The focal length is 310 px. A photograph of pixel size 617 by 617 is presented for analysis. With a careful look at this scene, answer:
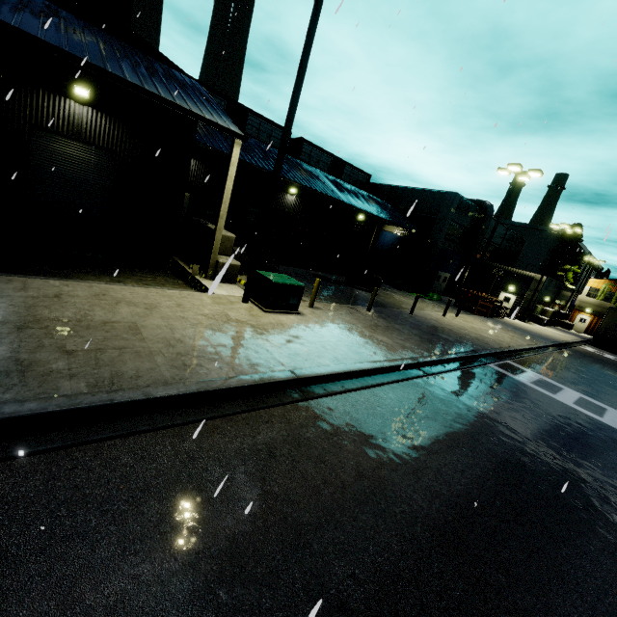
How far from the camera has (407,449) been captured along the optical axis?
18.5 ft

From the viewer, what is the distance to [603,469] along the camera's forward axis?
711 centimetres

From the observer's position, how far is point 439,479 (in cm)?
512

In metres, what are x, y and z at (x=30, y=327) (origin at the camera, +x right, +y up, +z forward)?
(-4.89, -0.33, 5.43)

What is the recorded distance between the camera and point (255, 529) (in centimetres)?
343

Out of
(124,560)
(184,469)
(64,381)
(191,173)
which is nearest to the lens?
(124,560)

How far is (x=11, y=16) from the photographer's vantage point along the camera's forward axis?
7777 millimetres

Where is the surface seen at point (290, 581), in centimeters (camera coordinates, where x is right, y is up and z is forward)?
(-18, -269, 304)

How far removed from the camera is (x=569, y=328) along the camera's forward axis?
38344 mm

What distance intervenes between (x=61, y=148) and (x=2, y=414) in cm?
1439

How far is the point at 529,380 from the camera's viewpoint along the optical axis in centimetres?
1251

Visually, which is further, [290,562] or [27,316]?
[27,316]

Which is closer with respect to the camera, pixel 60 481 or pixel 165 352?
pixel 60 481

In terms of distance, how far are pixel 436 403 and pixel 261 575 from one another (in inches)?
241

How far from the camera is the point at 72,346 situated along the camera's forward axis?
17.2 ft

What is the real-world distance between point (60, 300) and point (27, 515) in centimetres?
516

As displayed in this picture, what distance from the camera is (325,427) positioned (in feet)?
18.3

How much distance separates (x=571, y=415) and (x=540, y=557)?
7892 millimetres

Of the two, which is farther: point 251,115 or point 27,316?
point 251,115

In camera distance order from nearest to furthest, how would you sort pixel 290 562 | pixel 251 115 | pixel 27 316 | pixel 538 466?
pixel 290 562
pixel 27 316
pixel 538 466
pixel 251 115

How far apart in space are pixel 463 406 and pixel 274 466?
599cm

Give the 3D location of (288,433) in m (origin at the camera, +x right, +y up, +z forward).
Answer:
(-0.33, -2.08, 5.13)

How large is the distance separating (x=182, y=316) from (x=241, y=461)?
460 centimetres
